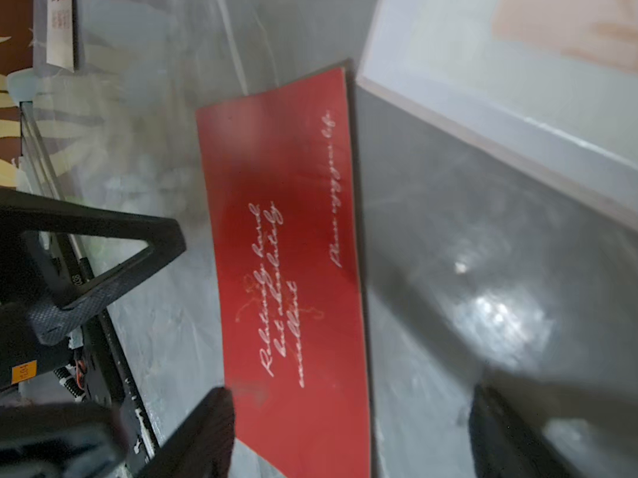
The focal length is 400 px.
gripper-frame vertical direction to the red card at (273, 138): up
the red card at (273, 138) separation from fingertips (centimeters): 8.9
